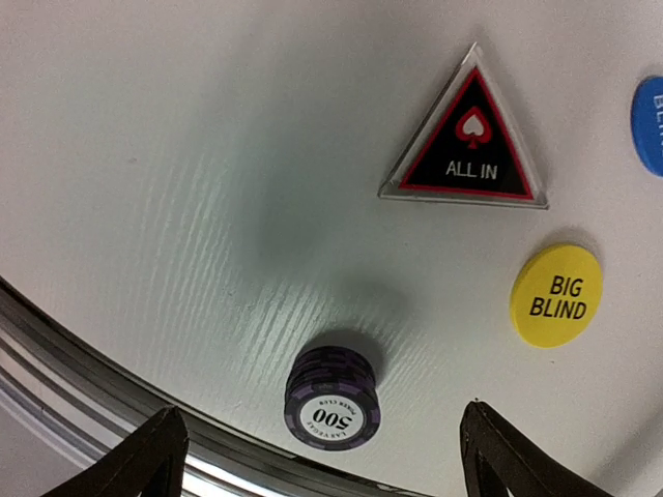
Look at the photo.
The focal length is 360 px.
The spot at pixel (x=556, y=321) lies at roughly 14 cm from the camera.
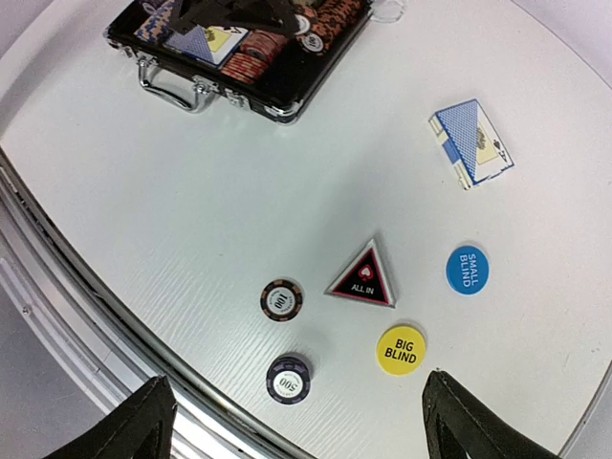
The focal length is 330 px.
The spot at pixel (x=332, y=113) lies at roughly 34 cm from the camera.
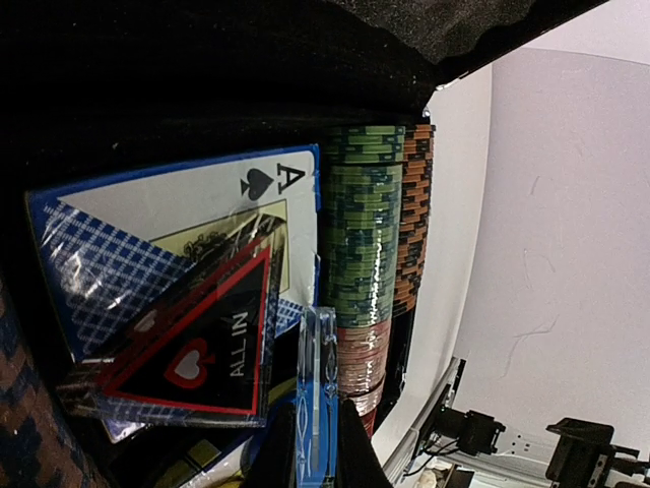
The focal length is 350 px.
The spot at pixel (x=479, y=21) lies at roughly 13 cm from the camera.
